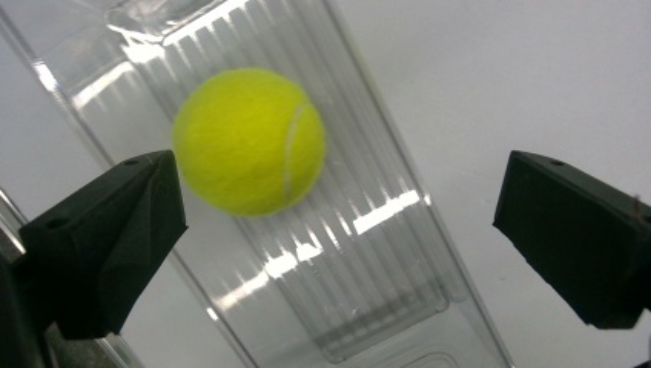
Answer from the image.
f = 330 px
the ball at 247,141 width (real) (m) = 0.068
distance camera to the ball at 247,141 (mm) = 140
